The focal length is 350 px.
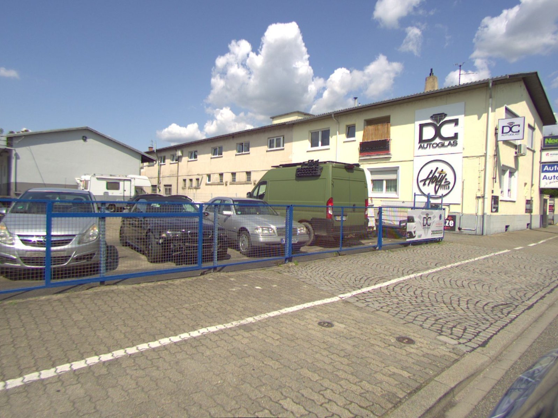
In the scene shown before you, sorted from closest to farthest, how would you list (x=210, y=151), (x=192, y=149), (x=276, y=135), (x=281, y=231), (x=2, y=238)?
(x=2, y=238)
(x=281, y=231)
(x=276, y=135)
(x=210, y=151)
(x=192, y=149)

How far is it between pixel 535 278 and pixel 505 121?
492 inches

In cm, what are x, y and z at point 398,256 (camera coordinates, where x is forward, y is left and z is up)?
(927, -307, -120)

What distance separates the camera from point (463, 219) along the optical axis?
18.4 m

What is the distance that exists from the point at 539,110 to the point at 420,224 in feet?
57.2

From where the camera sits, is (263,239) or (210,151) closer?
(263,239)

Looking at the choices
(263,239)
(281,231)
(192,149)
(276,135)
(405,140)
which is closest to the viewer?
(263,239)

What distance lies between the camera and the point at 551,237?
17.1 m

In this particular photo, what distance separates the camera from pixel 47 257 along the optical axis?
5224 millimetres

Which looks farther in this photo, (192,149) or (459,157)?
(192,149)

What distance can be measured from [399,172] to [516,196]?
6.38 metres

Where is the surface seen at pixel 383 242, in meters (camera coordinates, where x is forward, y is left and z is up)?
(12.24, -3.56, -1.13)

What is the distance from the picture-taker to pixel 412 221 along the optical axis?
11.8 m

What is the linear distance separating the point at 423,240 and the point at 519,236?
635 cm

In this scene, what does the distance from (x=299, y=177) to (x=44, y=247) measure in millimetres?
7625

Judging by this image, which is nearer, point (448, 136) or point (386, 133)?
point (448, 136)

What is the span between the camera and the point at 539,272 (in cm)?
823

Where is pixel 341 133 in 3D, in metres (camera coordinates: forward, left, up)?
(23.60, -4.17, 4.89)

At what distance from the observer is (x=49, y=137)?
28212 millimetres

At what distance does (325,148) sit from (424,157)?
687cm

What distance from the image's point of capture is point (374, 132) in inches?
852

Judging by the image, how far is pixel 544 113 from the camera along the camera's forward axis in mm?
24540

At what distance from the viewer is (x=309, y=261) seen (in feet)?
26.8
